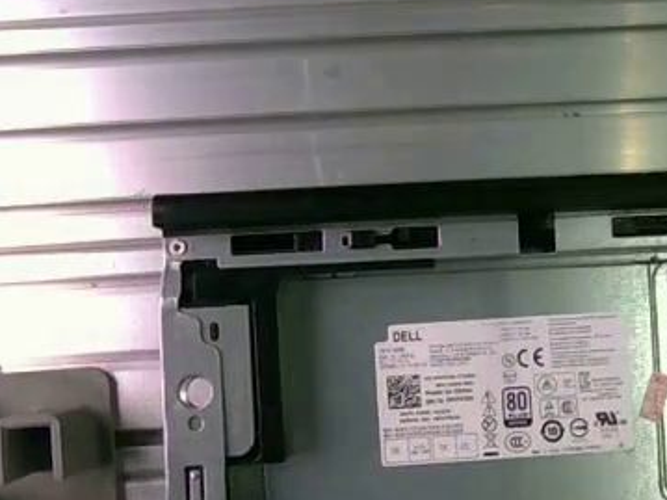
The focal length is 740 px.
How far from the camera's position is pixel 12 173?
1.293 feet

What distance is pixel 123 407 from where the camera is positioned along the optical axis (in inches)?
14.91

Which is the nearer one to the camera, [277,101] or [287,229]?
[287,229]

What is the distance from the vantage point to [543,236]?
0.214 metres

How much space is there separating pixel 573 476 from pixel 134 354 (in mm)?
241

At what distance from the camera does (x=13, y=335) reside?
0.385 metres

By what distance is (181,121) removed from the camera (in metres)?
0.393

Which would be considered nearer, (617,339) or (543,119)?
(617,339)

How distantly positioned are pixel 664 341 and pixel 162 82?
11.17 inches

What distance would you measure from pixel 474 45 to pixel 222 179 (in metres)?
0.149

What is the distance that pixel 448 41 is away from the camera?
39.2cm

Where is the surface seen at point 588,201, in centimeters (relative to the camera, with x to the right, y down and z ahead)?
(7.4, -1.4, 21.1)

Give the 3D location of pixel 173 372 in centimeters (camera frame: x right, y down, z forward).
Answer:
(-4.5, 3.5, 21.0)

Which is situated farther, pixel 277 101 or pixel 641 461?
pixel 277 101

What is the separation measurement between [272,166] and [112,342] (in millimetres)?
122

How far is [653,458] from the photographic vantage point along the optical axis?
0.703 feet

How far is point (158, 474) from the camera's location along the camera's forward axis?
374 mm

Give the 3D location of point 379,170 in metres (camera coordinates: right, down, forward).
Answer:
(0.025, -0.041, 0.387)

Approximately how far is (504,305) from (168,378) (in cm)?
10.1

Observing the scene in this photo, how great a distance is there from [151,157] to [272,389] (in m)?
0.215

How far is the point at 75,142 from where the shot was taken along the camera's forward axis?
394 mm
